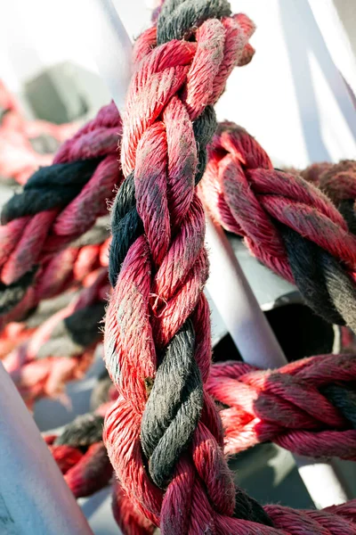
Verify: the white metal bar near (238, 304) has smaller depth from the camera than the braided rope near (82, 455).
Yes
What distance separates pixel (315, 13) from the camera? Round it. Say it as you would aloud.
Eighty-six centimetres
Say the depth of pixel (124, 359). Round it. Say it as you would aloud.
Sixty-four centimetres
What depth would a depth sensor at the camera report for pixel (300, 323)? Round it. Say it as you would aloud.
Ninety-four centimetres
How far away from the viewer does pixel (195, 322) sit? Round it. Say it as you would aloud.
Sixty-six centimetres
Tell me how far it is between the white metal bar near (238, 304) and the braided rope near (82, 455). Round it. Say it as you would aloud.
Twenty-five centimetres
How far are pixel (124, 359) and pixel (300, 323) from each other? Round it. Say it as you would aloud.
Thirty-four centimetres
